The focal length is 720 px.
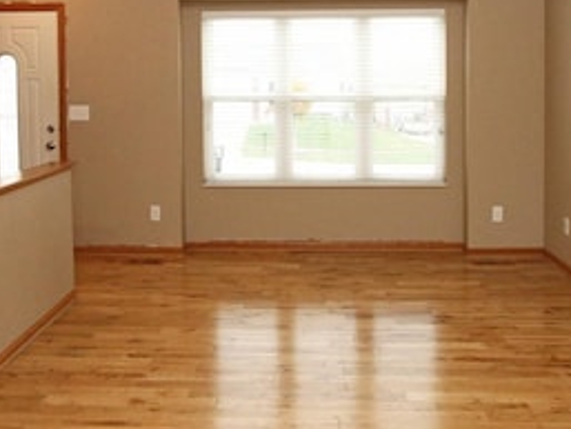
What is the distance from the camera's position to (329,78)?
19.5 feet

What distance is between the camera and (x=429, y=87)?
600cm

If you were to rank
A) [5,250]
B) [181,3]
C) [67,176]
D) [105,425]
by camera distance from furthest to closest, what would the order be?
[181,3]
[67,176]
[5,250]
[105,425]

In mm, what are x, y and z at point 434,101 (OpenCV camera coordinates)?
(1206, -946, 6019)

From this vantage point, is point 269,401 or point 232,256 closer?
point 269,401

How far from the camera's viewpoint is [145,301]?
4645 mm

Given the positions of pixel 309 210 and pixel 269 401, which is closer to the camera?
pixel 269 401

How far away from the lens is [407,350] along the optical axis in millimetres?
3859

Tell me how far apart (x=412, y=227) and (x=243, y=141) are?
155 centimetres

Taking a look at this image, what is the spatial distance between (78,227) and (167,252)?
2.48ft

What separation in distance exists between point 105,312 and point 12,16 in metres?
2.65

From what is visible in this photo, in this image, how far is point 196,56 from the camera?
19.2 ft

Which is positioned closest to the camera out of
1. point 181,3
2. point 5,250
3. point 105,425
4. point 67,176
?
point 105,425

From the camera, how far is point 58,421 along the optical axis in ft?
9.73

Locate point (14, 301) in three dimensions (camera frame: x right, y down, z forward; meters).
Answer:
(-1.39, 0.44, 3.67)

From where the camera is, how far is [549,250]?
5.88 metres

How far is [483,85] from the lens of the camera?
5.75 metres

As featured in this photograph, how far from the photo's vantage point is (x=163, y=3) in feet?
18.1

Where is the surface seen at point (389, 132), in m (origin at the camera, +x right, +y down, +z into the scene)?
(0.85, -0.70, 6.07)

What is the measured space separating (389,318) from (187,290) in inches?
54.1

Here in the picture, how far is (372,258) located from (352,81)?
4.74 feet

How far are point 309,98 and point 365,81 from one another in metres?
0.48

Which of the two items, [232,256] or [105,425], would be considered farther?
[232,256]
